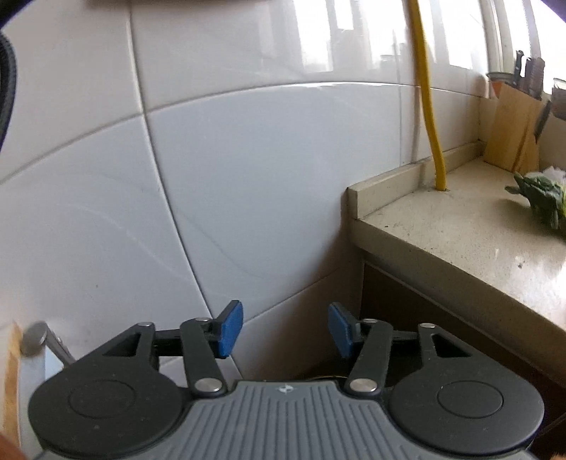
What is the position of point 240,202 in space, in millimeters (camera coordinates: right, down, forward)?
(-41, -37, 241)

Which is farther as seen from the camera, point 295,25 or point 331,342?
point 331,342

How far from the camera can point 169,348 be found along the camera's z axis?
0.288 ft

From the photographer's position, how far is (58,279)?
6.37 inches

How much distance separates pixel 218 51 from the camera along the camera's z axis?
6.72 inches

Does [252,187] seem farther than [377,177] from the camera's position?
No

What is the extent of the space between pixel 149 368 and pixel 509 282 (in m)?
0.286

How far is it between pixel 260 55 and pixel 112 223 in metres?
0.191

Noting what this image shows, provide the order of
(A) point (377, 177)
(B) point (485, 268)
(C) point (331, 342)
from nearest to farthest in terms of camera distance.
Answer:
(B) point (485, 268) → (A) point (377, 177) → (C) point (331, 342)

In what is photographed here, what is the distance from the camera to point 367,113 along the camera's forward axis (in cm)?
28.7

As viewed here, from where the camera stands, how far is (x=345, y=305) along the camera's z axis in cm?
40.0

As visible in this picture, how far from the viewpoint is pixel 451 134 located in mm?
432

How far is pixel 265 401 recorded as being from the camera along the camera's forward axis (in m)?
0.053

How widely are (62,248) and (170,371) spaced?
0.178m

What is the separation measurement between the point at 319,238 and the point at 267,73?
0.196 metres

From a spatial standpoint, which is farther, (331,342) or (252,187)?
(331,342)

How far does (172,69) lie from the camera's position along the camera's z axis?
0.519ft

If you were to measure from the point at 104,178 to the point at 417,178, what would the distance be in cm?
40.9

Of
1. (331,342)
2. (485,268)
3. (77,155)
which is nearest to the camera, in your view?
(77,155)

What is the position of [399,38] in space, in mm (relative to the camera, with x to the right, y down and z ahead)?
(165, -290, 265)

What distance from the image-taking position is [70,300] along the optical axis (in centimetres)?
17.4

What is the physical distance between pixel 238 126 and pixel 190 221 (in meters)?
0.093

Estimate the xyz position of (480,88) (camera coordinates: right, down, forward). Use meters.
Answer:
(0.538, -0.419, 0.474)
